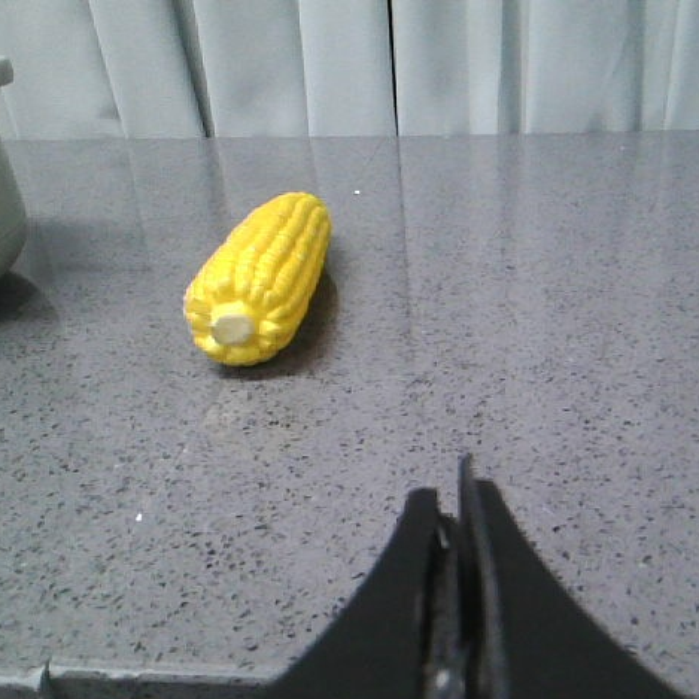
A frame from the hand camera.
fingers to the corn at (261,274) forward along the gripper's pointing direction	0.20 m
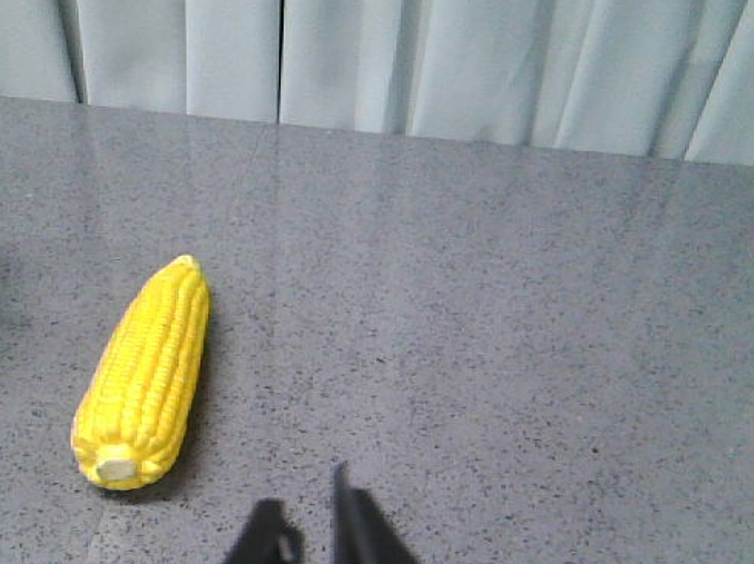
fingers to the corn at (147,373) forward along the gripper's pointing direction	0.23 m
